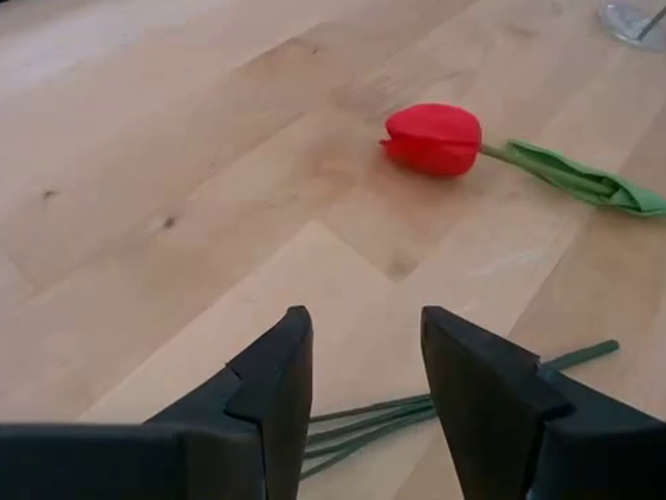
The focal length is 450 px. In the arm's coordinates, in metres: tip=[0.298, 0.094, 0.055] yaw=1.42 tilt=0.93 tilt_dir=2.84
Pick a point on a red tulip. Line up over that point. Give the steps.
Red tulip: pixel (433, 139)
Spot straight below the gripper: (315, 401)
Offset right in the image ≈ 0.047 m
Offset up in the image ≈ 0.111 m
Image right, in the arm's axes = (cos(yaw), sin(yaw)) = (cos(1.42), sin(1.42)) = (0.150, 0.989)
Image up, in the arm's axes = (-sin(yaw), cos(yaw)) = (-0.989, 0.150)
Move = offset right * image right + offset up * image up = 0.047 * (0.150, 0.989) + 0.111 * (-0.989, 0.150) = (-0.103, 0.063) m
Target = tip + move = (0.298, 0.094) + (-0.103, 0.063) = (0.195, 0.157) m
Length of the move = sqrt((-0.103)^2 + 0.063^2) = 0.121 m
Lined up to begin with (within 0.02 m)? 0.121 >= 0.02, so no
